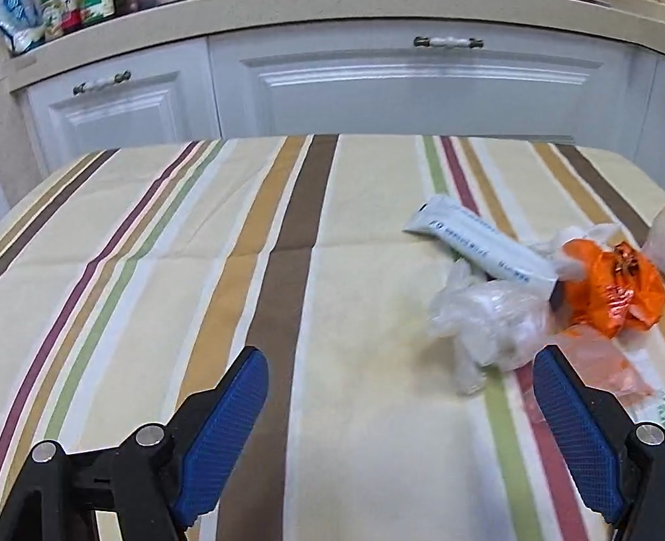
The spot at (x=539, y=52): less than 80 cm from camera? yes
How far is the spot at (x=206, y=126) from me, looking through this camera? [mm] 645
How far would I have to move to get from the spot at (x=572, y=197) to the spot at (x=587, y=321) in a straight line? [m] 0.182
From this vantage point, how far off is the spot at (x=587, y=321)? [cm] 18.8
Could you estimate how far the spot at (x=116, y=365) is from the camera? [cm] 22.0
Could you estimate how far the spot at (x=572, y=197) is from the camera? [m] 0.320
